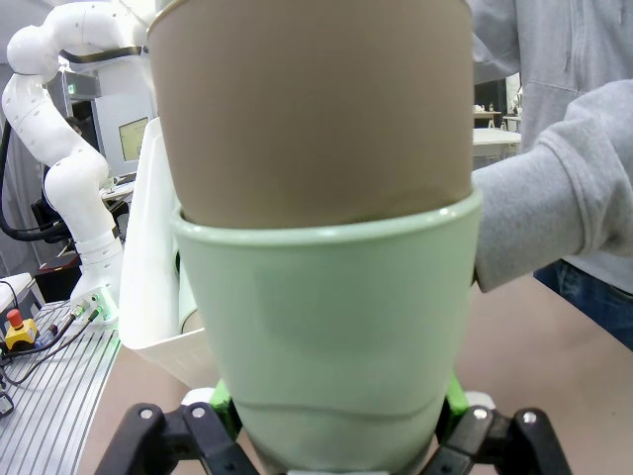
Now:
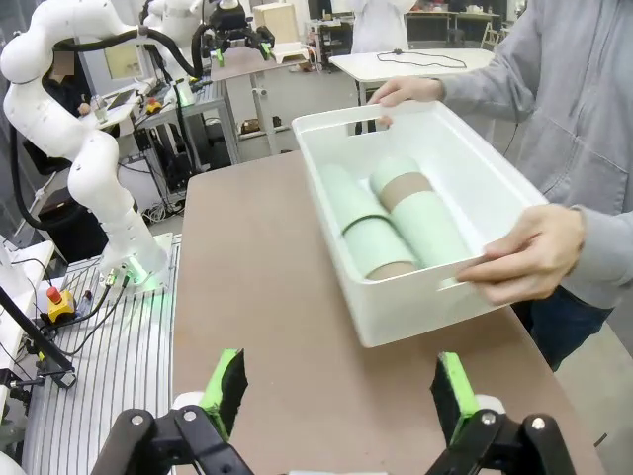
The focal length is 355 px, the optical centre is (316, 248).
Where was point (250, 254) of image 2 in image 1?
hidden
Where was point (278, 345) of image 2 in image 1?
hidden
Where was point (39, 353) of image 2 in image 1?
out of view
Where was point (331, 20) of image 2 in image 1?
hidden
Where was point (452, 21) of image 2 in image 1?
hidden
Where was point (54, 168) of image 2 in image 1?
[58, 238]
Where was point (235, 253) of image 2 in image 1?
hidden
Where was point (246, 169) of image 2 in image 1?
hidden
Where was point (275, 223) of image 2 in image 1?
hidden
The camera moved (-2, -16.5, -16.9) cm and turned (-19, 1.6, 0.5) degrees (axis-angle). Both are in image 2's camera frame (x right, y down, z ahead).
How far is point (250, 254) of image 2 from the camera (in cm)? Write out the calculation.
Same point in image 1: hidden, so can't triangulate
Estimated depth ≈ 74.8 cm
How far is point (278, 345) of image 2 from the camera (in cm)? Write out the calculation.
Same point in image 1: hidden, so can't triangulate
Estimated depth ≈ 57.4 cm
